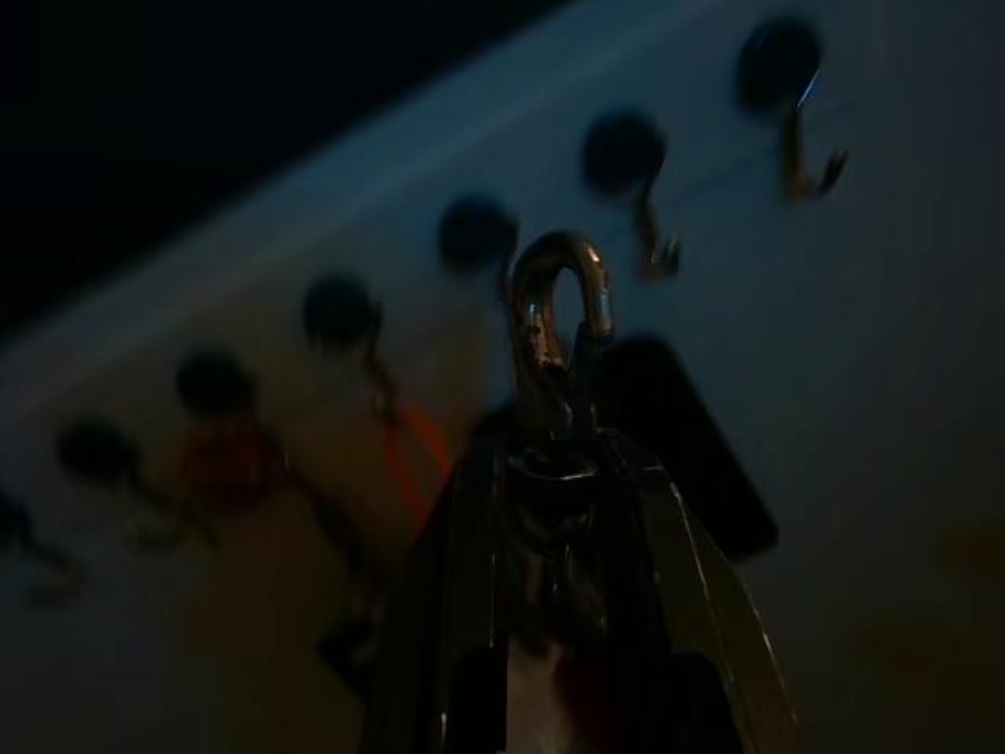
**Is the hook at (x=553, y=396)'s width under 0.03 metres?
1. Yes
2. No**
1. Yes

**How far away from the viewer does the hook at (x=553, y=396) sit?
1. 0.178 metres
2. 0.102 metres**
2. 0.102 metres

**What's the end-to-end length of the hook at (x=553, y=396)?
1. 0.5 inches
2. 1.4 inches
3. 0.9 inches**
2. 1.4 inches

